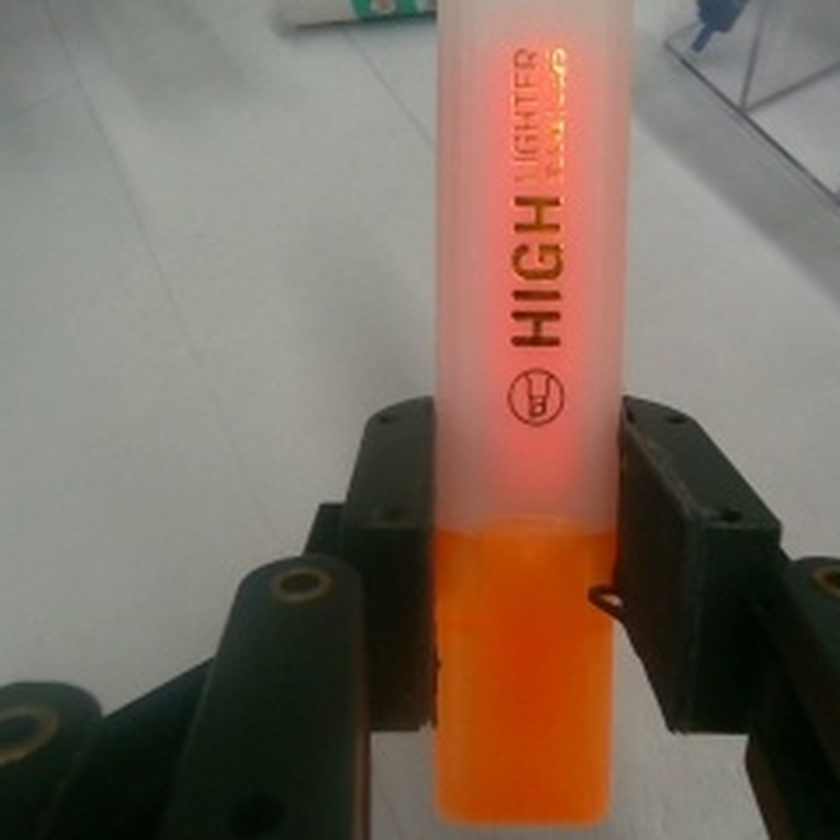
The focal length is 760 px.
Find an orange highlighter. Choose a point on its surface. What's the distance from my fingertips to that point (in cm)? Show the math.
Where the fingertips would meet: pixel (517, 463), depth ≈ 11.2 cm
Orange highlighter: pixel (533, 54), depth ≈ 7.8 cm
Ahead = object depth - fingertip depth = 7.8 - 11.2 = -3.4 cm
Right of the fingertips ≈ -0.1 cm
Down from the fingertips ≈ -4.4 cm
Straight-line distance = sqrt(ahead^2 + right^2 + down^2) = sqrt((-3.4)^2 + (-0.1)^2 + (-4.4)^2) = 5.6 cm
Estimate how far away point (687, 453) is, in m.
0.081
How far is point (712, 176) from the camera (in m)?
0.214
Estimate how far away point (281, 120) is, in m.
0.251
